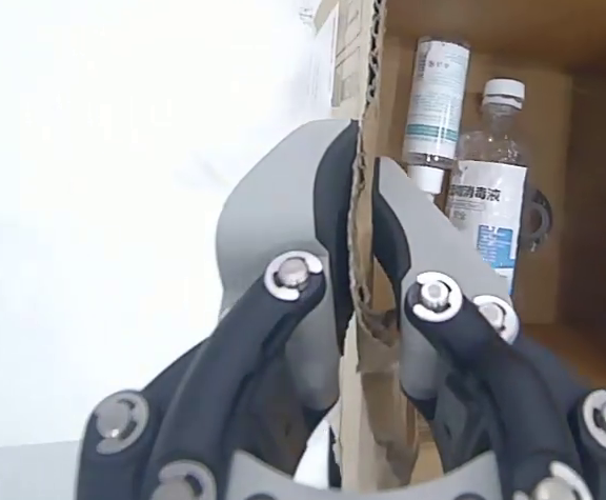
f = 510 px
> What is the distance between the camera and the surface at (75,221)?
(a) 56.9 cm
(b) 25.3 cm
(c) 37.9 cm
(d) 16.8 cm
c
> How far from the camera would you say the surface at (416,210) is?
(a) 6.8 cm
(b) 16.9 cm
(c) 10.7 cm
c
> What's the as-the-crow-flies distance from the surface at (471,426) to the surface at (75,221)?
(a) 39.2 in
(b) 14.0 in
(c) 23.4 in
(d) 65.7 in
b
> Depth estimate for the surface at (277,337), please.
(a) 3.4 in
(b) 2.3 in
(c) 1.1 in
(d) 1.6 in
a
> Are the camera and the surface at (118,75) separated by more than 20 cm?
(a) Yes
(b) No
a
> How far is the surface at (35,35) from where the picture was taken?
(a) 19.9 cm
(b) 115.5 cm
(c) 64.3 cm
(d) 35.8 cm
d
